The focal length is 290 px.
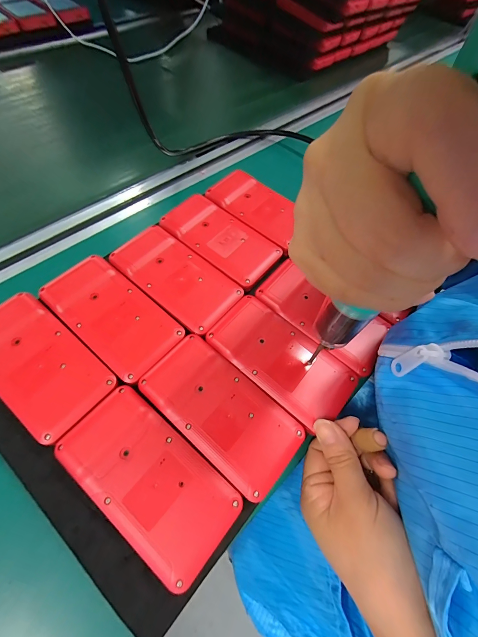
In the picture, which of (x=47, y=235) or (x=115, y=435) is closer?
(x=115, y=435)

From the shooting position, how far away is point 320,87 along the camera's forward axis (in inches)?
23.51

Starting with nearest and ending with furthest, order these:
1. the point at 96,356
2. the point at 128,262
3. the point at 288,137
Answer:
the point at 96,356
the point at 128,262
the point at 288,137

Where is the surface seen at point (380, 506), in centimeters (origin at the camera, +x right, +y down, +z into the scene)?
(8.4, 11.1, 17.0)

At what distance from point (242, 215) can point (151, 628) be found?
32.7cm

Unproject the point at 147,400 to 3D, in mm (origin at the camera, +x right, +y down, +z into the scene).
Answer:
(-68, 61, 213)

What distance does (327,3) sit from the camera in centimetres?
47.8

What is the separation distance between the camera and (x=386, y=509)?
170mm

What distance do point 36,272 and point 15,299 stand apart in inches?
2.59

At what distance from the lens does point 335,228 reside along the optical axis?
0.11 m

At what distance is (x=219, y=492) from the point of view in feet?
0.62

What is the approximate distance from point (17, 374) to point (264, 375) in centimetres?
18.2

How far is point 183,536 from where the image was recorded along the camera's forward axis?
6.91 inches

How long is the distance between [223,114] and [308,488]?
0.72 m

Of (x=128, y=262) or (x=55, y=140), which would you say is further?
(x=55, y=140)

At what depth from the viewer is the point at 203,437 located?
0.664 ft

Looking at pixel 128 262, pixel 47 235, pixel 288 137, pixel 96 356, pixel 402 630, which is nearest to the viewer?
pixel 402 630

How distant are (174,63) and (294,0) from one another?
0.868 feet

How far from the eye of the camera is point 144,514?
17.9cm

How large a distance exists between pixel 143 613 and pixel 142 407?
0.12 meters

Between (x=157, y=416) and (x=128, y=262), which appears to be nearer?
(x=157, y=416)

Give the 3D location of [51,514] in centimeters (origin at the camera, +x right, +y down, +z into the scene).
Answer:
(-12.2, 12.8, 18.8)

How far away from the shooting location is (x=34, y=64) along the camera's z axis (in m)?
0.51
